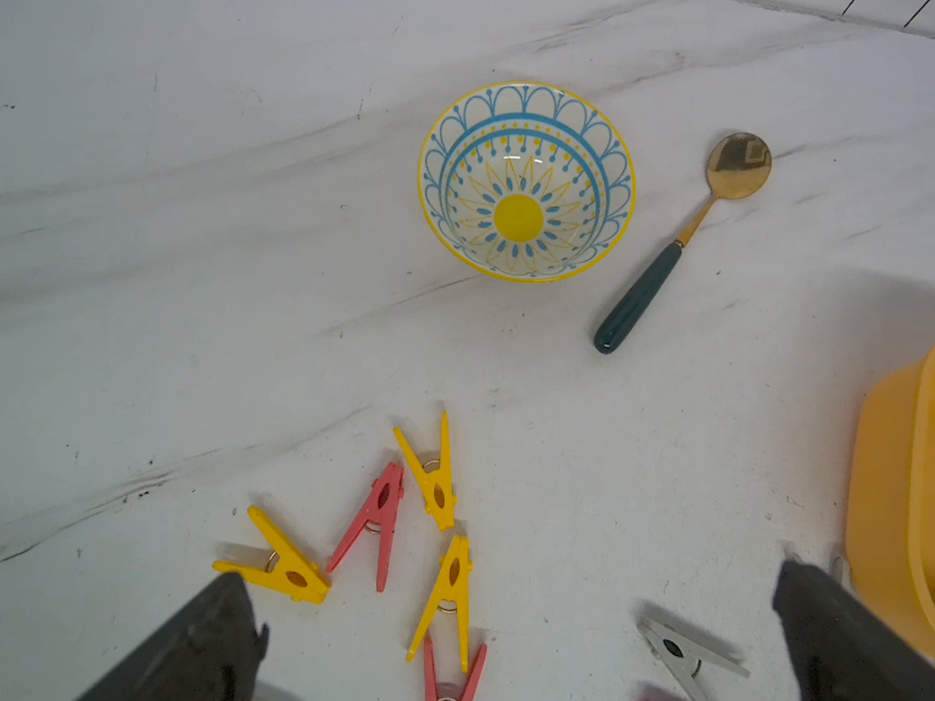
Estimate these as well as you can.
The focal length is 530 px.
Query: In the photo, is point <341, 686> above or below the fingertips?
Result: In the photo, point <341, 686> is below the fingertips.
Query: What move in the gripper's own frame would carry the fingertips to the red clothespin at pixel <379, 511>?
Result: Using the gripper's own axes, the move from the fingertips to the red clothespin at pixel <379, 511> is 5.9 centimeters to the left, 12.9 centimeters down and 13.0 centimeters forward.
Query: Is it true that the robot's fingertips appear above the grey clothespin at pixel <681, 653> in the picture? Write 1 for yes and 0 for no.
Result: 1.
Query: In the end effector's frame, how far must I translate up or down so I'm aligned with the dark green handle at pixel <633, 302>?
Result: In the gripper's frame, the vertical correction needed to align with the dark green handle at pixel <633, 302> is 6.5 centimeters down.
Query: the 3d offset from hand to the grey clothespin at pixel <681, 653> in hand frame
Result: 9.2 centimeters to the right, 18.7 centimeters down and 9.9 centimeters forward, gripper frame.
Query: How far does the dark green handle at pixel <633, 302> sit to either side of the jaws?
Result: 8.2 centimeters to the right, roughly.
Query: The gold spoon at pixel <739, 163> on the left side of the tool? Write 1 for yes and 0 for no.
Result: 0
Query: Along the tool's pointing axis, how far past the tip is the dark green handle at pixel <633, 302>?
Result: About 22.0 centimeters along the axis.
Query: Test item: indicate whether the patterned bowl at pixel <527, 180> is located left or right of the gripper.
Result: Right, no doubt.
